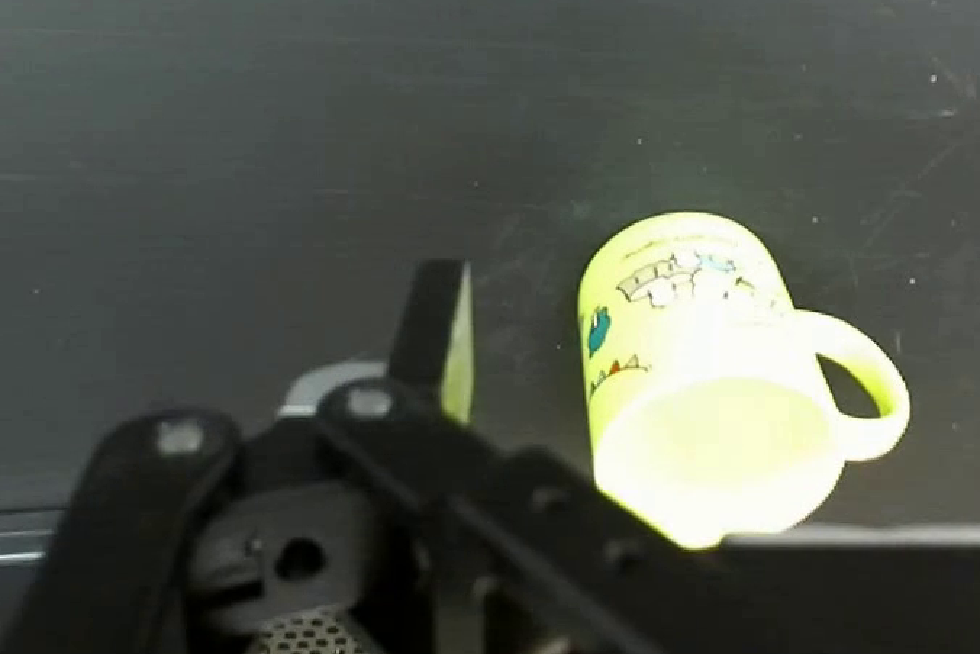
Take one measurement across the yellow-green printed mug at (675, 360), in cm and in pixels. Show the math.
True size ≈ 12.1 cm
Edge pixels: (583, 277), (826, 496)
Size in the image = √((826 − 583)² + (496 − 277)²) = 327 px
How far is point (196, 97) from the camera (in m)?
0.38
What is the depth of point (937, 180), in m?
0.42
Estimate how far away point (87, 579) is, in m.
0.09
